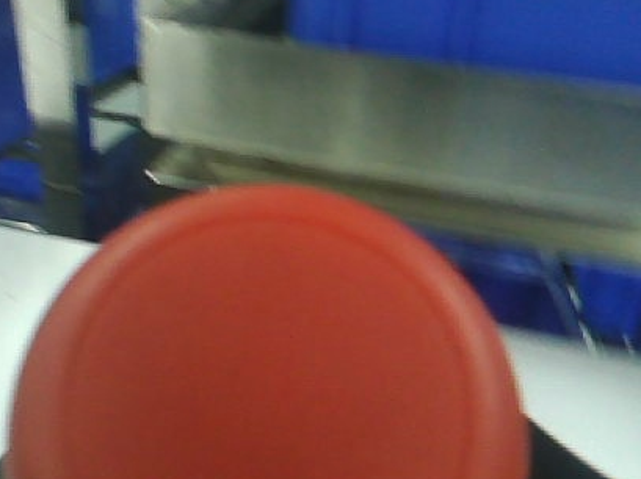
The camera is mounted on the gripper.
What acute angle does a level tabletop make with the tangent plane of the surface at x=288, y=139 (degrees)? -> 86°
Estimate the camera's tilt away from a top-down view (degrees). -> 55°
